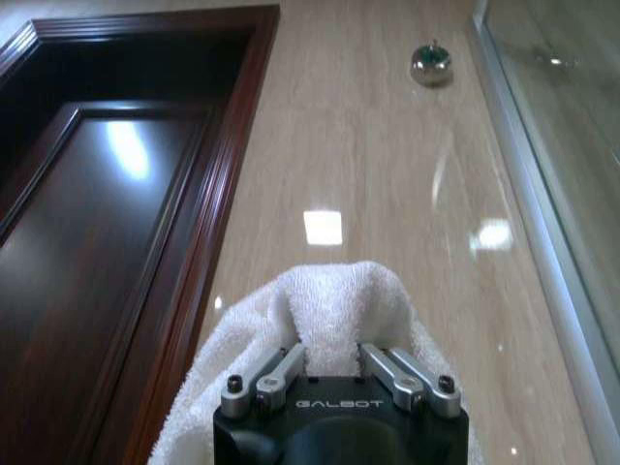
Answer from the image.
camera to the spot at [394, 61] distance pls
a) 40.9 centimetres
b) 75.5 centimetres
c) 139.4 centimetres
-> b)
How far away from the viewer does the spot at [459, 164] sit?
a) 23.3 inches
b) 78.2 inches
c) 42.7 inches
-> a)
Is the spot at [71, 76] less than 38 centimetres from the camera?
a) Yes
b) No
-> b)
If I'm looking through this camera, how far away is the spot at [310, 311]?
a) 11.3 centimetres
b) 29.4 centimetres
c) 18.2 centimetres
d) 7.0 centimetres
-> c)
